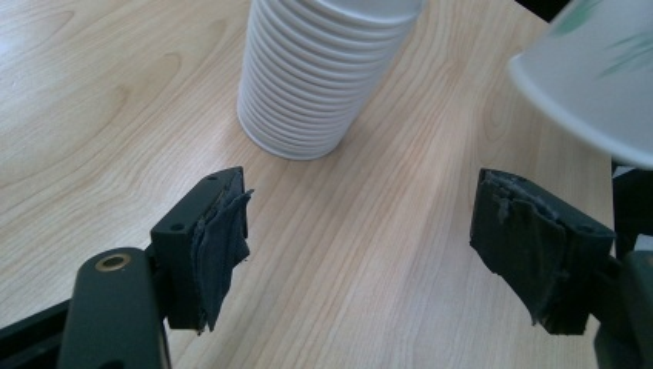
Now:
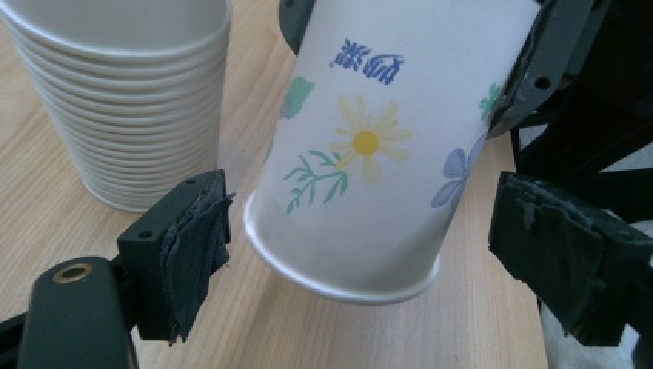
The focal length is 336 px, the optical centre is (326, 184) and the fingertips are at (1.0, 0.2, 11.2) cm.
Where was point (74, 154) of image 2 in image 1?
[246, 81]
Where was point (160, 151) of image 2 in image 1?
[327, 105]
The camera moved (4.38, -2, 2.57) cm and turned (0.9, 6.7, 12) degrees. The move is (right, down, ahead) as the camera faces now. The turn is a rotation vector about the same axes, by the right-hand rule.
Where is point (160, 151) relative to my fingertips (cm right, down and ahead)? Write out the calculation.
Same point in image 1: (327, 105)
Lens distortion: small
Without the rotation = (327, 105) rotated by (-0.9, -6.7, -12) degrees = (272, 115)
Shift in x = 272 - 160 = 112 px
Pixels from centre = 272 - 326 = -54 px
Depth = (focal length * move right - pixels from centre * move ahead) / shift = (336 * 4.38 - (-54) * 2.57) / 112 = (1471.68 - (-138.78)) / 112 = 1610.46 / 112 = 14.4 cm
Right of the camera = (x - centre x) * depth / focal length = (160 - 326) * 14.4 / 336 = -7.1 cm
Down from the camera = (y - centre y) * depth / focal length = (151 - 184) * 14.4 / 336 = -1.4 cm
From the fingertips = (right, down, depth) - fingertips = (-7.1, -1.4, 14.4) - (1.0, 0.2, 11.2) = (-8.1, -1.6, 3.2) cm
Is that point where the fingertips would close? no
